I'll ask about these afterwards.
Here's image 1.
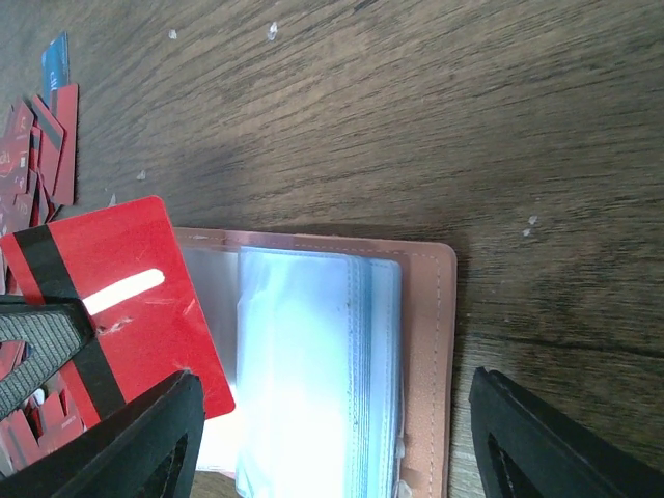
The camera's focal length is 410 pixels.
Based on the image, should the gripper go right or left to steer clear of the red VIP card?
right

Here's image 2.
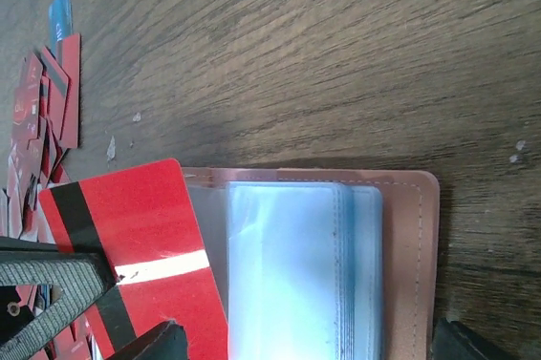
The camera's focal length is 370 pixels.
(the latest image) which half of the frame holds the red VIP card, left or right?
left

